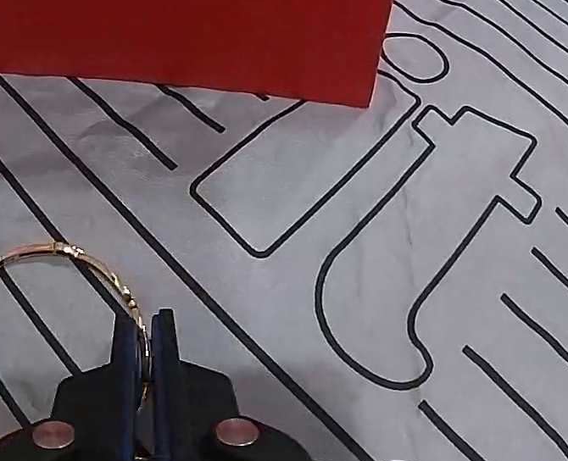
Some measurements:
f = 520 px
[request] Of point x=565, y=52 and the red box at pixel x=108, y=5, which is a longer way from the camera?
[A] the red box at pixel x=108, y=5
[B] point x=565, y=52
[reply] [B] point x=565, y=52
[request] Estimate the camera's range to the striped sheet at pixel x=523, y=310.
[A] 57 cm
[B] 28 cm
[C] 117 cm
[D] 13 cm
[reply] [D] 13 cm
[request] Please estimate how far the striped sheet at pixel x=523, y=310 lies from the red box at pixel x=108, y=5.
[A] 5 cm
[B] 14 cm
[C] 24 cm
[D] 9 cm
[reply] [B] 14 cm
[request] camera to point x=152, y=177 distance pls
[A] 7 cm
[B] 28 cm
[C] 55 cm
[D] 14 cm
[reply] [D] 14 cm
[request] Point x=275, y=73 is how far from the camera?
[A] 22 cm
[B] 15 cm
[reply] [B] 15 cm
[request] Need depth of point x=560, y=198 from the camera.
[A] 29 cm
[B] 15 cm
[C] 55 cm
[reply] [B] 15 cm
